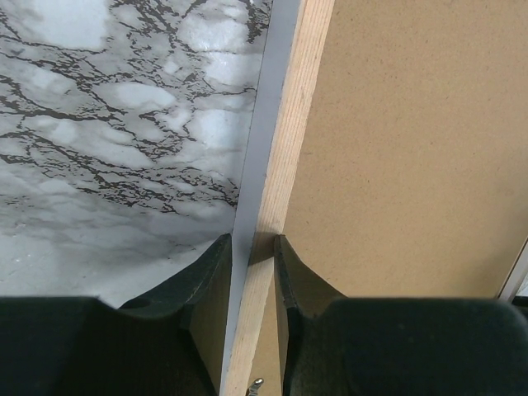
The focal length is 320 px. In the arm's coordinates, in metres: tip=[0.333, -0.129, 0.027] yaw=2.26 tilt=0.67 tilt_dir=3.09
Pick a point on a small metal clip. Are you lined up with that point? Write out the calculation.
Small metal clip: pixel (257, 383)
Where the gripper would land if it went straight down: (252, 242)
Error right in the picture ≈ 0.009 m
Error up in the picture ≈ -0.112 m
Picture right, in the arm's axes = (cos(yaw), sin(yaw)) = (cos(2.26), sin(2.26)) = (-0.636, 0.772)
Picture up, in the arm's axes = (-sin(yaw), cos(yaw)) = (-0.772, -0.636)
Move = error right × picture right + error up × picture up = 0.009 × (-0.636, 0.772) + (-0.112) × (-0.772, -0.636) = (0.081, 0.078) m
New position = tip + move = (0.333, -0.129) + (0.081, 0.078) = (0.414, -0.051) m
Length of the move = √(0.081² + 0.078²) = 0.112 m
Lined up (within 0.02 m)? 0.112 ≥ 0.02, so no
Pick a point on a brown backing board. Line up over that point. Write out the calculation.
Brown backing board: pixel (409, 200)
Where the gripper would land if it went straight down: (252, 242)
Error right in the picture ≈ 0.117 m
Error up in the picture ≈ -0.004 m
Picture right, in the arm's axes = (cos(yaw), sin(yaw)) = (cos(2.26), sin(2.26)) = (-0.636, 0.772)
Picture up, in the arm's axes = (-sin(yaw), cos(yaw)) = (-0.772, -0.636)
Move = error right × picture right + error up × picture up = 0.117 × (-0.636, 0.772) + (-0.004) × (-0.772, -0.636) = (-0.071, 0.093) m
New position = tip + move = (0.333, -0.129) + (-0.071, 0.093) = (0.262, -0.036) m
Length of the move = √((-0.071)² + 0.093²) = 0.117 m
Lined up to begin with (within 0.02 m)? 0.117 ≥ 0.02, so no
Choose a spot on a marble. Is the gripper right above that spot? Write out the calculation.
Marble: pixel (127, 95)
Where the gripper would land if it went straight down: (252, 242)
Error right in the picture ≈ -0.042 m
Error up in the picture ≈ 0.066 m
Picture right, in the arm's axes = (cos(yaw), sin(yaw)) = (cos(2.26), sin(2.26)) = (-0.636, 0.772)
Picture up, in the arm's axes = (-sin(yaw), cos(yaw)) = (-0.772, -0.636)
Move = error right × picture right + error up × picture up = -0.042 × (-0.636, 0.772) + 0.066 × (-0.772, -0.636) = (-0.024, -0.074) m
New position = tip + move = (0.333, -0.129) + (-0.024, -0.074) = (0.309, -0.203) m
Length of the move = √((-0.024)² + (-0.074)²) = 0.078 m
Lined up (within 0.02 m)? 0.078 ≥ 0.02, so no
